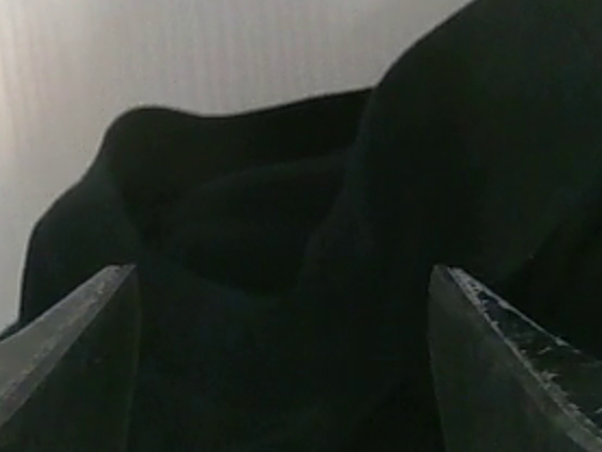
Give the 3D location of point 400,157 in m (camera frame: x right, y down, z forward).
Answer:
(0.020, -0.014, 0.176)

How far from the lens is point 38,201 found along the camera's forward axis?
257 mm

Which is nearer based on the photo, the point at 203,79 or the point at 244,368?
the point at 244,368

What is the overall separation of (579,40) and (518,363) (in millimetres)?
96

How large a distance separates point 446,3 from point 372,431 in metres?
0.116

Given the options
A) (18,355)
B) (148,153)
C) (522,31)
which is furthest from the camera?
(148,153)

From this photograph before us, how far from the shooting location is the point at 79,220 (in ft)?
0.662

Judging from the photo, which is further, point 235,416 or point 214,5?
point 214,5

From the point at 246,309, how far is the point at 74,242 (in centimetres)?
4.6

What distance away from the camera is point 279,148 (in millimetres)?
228

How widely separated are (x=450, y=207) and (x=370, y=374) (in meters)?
0.040

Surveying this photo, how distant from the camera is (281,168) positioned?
20.8 cm

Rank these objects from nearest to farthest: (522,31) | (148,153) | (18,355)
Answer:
1. (18,355)
2. (522,31)
3. (148,153)

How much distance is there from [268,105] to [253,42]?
0.73 inches

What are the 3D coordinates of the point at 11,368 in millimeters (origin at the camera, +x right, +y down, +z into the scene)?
(-33, 16, 98)

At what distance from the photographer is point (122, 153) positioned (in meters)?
0.218

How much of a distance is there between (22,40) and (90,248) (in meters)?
0.089

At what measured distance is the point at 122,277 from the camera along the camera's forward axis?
5.50 inches

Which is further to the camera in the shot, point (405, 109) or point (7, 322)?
point (7, 322)

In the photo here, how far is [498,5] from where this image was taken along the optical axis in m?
0.174

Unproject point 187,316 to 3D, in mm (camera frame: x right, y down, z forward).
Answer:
(-25, 20, 187)

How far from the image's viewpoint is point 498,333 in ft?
0.359

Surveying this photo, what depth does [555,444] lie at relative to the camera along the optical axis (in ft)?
0.265
